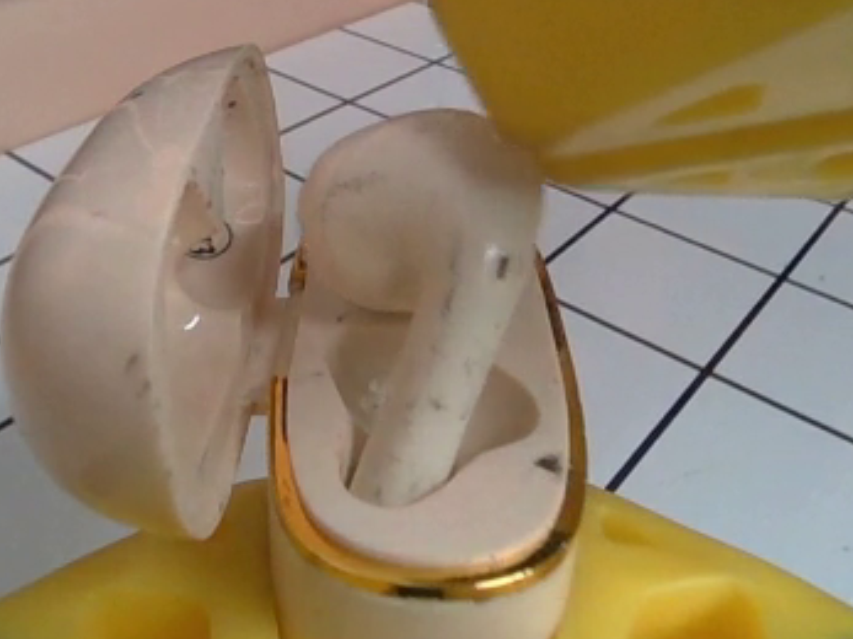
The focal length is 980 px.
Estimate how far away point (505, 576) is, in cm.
6.1
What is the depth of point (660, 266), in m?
0.514
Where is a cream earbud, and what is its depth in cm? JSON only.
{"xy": [419, 207], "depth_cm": 7.0}
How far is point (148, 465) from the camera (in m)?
0.066
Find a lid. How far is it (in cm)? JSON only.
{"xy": [138, 320], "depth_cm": 6.2}
